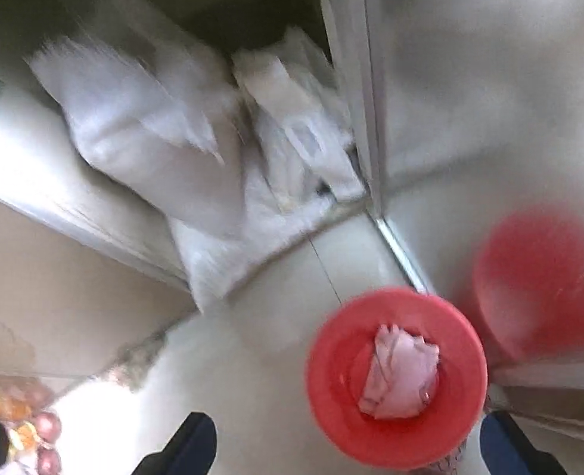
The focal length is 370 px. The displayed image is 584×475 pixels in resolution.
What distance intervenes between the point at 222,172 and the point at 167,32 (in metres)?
0.23

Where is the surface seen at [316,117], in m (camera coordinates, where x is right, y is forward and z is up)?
(0.029, 0.495, 0.170)

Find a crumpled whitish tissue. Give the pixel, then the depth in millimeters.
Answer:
(400, 379), 570 millimeters

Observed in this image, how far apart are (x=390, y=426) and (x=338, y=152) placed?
0.44m

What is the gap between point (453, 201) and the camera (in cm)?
30.9

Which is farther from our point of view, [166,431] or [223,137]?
[166,431]

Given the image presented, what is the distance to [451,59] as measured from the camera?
0.633 ft

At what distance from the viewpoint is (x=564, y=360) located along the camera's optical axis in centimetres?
20.8

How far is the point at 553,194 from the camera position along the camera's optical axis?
6.28 inches

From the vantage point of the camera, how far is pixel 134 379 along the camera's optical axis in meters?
0.74

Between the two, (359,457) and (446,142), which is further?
(359,457)

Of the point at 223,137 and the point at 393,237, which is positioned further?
the point at 393,237

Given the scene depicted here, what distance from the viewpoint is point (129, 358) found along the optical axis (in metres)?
0.74

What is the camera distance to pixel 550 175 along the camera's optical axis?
0.16 metres

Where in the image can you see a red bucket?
(347, 422)

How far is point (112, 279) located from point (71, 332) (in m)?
0.17

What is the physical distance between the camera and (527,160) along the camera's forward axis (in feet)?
0.56

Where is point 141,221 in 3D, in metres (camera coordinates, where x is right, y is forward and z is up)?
(-0.243, 0.556, 0.035)

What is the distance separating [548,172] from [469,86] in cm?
7.2
